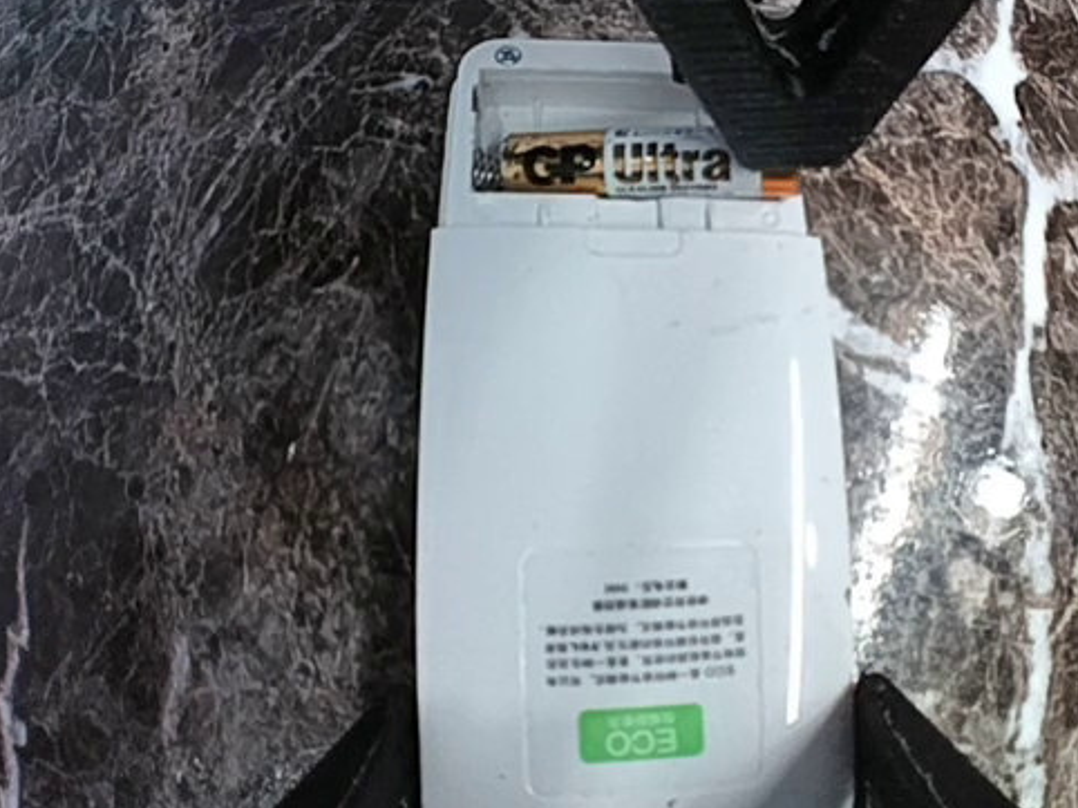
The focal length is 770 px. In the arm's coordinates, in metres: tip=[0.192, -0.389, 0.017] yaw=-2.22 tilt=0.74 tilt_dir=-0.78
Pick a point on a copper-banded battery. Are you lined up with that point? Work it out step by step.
Copper-banded battery: at (622, 164)
Going straight down, the gripper lands at: (639, 721)
Offset right in the image ≈ -0.002 m
Offset up in the image ≈ 0.075 m
Image right, in the arm's axes = (cos(yaw), sin(yaw)) = (cos(-2.22), sin(-2.22)) = (-0.605, -0.797)
Image up, in the arm's axes = (-sin(yaw), cos(yaw)) = (0.797, -0.605)
Move = offset right × image right + offset up × image up = -0.002 × (-0.605, -0.797) + 0.075 × (0.797, -0.605) = (0.061, -0.044) m
Goal = tip + move = (0.192, -0.389) + (0.061, -0.044) = (0.253, -0.433) m
Distance to move = √(0.061² + (-0.044)²) = 0.075 m
Lined up (within 0.02 m)? 0.075 ≥ 0.02, so no
